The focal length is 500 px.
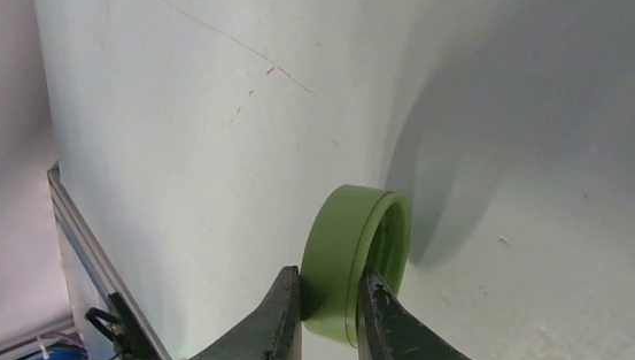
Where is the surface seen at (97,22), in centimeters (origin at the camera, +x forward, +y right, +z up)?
(36.3, -15.6, 11.1)

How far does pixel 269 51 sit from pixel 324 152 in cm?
5.0

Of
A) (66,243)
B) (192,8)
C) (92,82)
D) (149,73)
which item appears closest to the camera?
(192,8)

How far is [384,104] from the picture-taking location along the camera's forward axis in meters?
0.166

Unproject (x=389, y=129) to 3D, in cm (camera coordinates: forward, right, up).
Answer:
(16.7, 2.4, 1.7)

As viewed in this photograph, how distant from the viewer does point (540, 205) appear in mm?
130

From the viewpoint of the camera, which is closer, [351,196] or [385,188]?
[351,196]

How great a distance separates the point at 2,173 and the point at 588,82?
64.7cm

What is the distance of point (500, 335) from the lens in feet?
0.489

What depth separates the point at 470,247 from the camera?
151 mm

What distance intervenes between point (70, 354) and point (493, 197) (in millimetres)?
812

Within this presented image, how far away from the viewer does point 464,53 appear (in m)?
0.139

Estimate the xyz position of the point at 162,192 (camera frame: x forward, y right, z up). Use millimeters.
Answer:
(346, -107, -9)

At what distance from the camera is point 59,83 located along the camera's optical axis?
0.485 metres

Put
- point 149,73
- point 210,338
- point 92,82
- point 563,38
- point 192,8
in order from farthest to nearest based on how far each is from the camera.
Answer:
point 92,82 > point 210,338 > point 149,73 > point 192,8 > point 563,38

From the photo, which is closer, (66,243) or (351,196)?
(351,196)

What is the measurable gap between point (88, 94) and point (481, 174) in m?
0.371

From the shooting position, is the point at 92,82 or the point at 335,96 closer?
the point at 335,96

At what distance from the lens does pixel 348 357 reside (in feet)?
0.709

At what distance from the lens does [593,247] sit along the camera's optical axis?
0.121 meters

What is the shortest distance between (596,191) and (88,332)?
0.727m

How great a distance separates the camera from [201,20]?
0.248 m

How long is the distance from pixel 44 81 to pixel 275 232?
1.477ft
